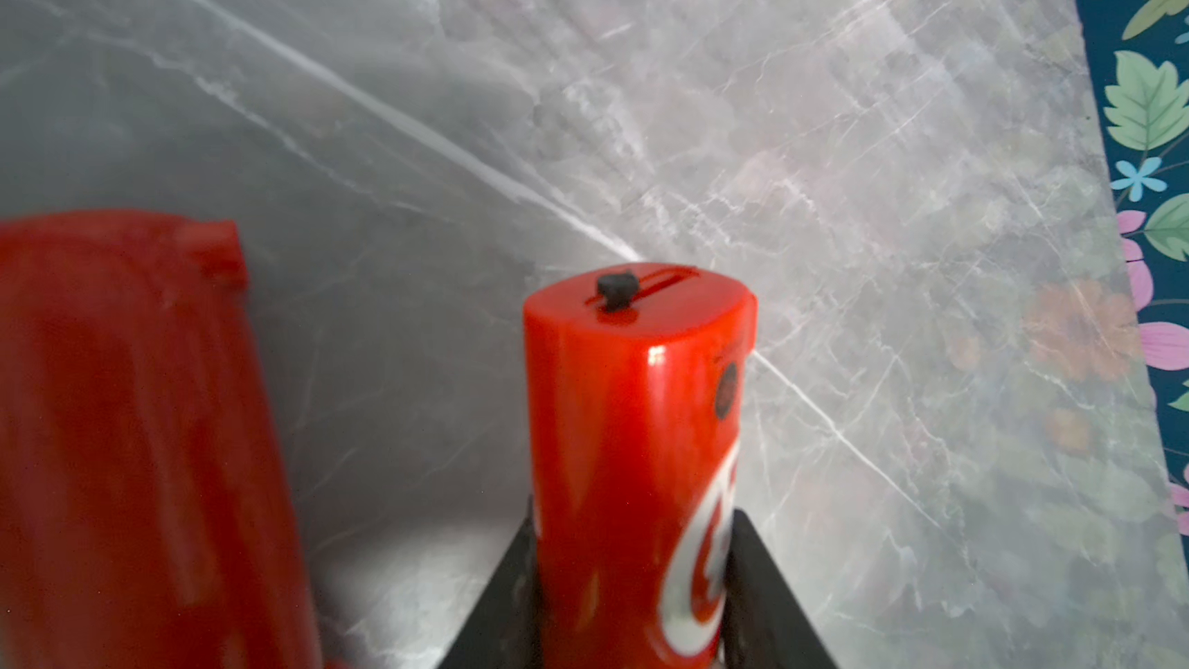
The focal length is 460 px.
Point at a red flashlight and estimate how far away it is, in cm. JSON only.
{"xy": [639, 334], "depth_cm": 6.0}
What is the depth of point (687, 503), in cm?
6.6
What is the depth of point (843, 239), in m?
0.199
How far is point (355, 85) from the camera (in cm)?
12.0
